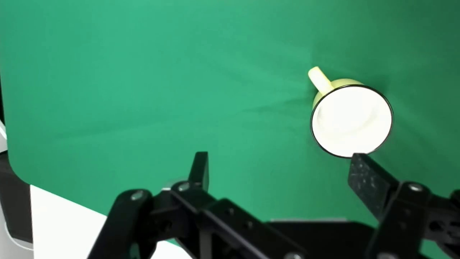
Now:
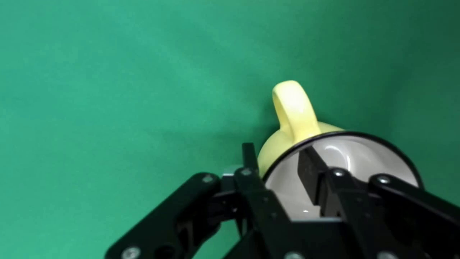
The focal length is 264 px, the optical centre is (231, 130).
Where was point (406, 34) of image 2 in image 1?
[377, 11]
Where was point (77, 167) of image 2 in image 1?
[221, 135]
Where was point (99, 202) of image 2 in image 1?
[236, 150]
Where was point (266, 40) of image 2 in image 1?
[297, 43]
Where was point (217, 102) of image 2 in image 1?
[281, 83]
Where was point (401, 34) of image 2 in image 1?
[374, 12]
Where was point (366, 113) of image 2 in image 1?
[366, 62]
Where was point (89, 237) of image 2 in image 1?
[236, 168]
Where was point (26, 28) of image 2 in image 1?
[181, 77]
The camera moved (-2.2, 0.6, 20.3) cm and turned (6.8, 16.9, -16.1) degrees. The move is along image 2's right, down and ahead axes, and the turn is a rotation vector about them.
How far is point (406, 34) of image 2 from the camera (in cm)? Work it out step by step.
Same point in image 1: (377, 11)
Lens distortion: small
With the camera's turn undone = (377, 11) rotated by (-6.8, -16.9, 16.1) degrees = (303, 86)
Parallax in x = 303 - 406 = -103 px
Pixels from centre = 303 - 231 = 72 px
Depth = (focal length * move right - pixels from centre * move ahead) / parallax = (264 * (-2.2) - 72 * 20.3) / (-103) = (-580.8 - 1461.6) / (-103) = -2042.4 / (-103) = 19.8 cm
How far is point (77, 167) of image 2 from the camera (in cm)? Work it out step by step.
Same point in image 1: (221, 135)
Lens distortion: small
With the camera's turn undone = (221, 135) rotated by (-6.8, -16.9, 16.1) degrees = (135, 153)
Parallax in x = 135 - 77 = 58 px
Pixels from centre = 135 - 231 = -96 px
Depth = (focal length * move right - pixels from centre * move ahead) / parallax = (264 * (-2.2) - (-96) * 20.3) / 58 = (-580.8 - (-1948.8)) / 58 = 1368 / 58 = 23.6 cm
